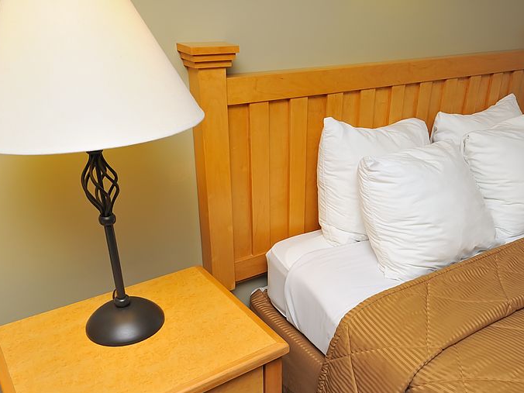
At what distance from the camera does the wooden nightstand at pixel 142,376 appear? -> 169.1 cm
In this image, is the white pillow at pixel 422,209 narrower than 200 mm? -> no
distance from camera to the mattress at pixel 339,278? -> 211.0 cm
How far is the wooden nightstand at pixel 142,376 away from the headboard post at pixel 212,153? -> 73.6 cm
